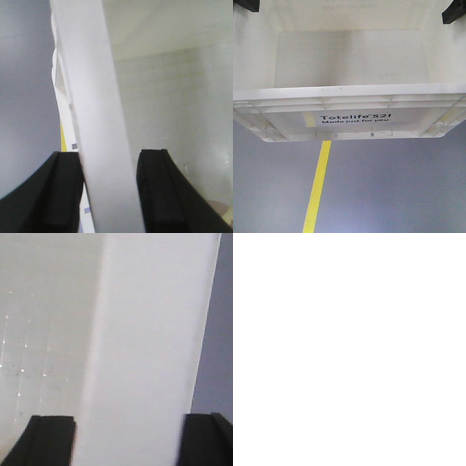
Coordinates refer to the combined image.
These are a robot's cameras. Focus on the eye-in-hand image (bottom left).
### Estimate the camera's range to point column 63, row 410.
I'd estimate 31.3 centimetres.

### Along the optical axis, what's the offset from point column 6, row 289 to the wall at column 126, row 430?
That's about -19.9 centimetres.

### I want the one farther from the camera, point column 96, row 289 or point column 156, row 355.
Farther: point column 96, row 289

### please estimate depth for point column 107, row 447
The depth is 11.4 centimetres.

